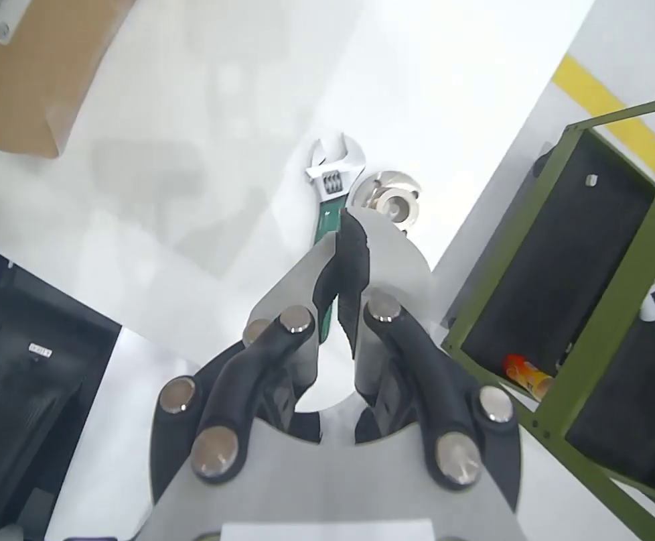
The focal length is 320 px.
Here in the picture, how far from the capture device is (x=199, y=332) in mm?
249

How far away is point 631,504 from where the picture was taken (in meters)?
0.343

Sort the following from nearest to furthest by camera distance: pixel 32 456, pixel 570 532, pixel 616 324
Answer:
pixel 616 324 < pixel 32 456 < pixel 570 532

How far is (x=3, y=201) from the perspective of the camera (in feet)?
0.723

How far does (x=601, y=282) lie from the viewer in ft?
2.751

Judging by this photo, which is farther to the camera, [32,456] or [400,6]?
[32,456]

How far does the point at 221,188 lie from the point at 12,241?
5.99 inches

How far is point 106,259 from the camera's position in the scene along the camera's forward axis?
0.234 m

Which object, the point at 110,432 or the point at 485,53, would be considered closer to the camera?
the point at 485,53

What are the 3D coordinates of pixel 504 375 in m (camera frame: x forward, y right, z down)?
(0.843, 0.463, 0.280)

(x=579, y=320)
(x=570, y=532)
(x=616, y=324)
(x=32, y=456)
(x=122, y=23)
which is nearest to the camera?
(x=122, y=23)

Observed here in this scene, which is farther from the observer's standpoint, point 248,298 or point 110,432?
point 110,432

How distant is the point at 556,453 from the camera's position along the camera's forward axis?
0.453m

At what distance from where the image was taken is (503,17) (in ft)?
0.710

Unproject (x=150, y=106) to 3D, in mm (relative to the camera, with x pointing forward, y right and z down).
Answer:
(216, -126, -114)

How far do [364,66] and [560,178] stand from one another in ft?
2.600

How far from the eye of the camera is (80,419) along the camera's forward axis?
0.606 m

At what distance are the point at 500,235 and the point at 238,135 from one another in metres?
0.893

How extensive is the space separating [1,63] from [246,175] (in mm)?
139

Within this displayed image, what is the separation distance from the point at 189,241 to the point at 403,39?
0.218 m

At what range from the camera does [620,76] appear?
2.786 ft

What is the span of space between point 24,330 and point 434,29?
0.763m

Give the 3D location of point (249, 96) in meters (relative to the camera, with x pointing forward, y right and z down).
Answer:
(0.219, -0.058, -0.123)
